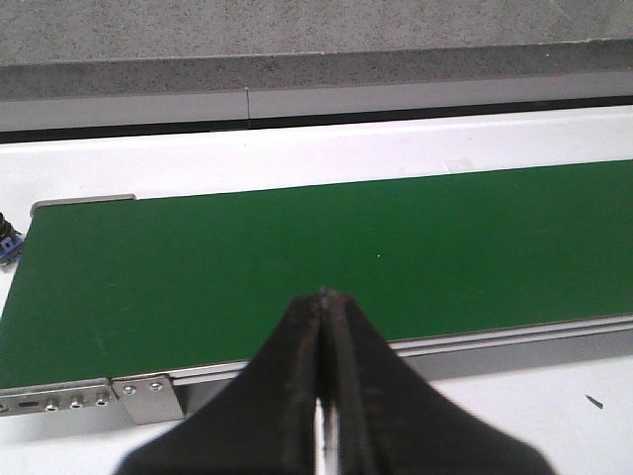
Along the viewing direction, how far away is the surface at <530, 373>?
A) 0.373 m
B) 0.742 m

A

Depth to the surface at <311, 380>, please.
A) 0.084 m
B) 0.054 m
C) 0.034 m

A

Quick sanity check: the surface at <321, 424> more than 0.08 m out from the camera?
A) No
B) Yes

B

Find the real distance, not the image one, between the surface at <321, 424> and the surface at <39, 390>.
A) 0.067 m
B) 0.250 m
C) 0.481 m
D) 0.130 m

B

Along the viewing direction, how far away is the surface at <208, 98>?
A) 0.273 m
B) 0.142 m
C) 0.524 m

C

Distance of the surface at <126, 353> from the lens?
A) 0.604 m
B) 0.303 m
C) 0.152 m

B

For this photo, is the surface at <39, 390> or the surface at <352, 142> closer to the camera?
A) the surface at <352, 142>
B) the surface at <39, 390>

B

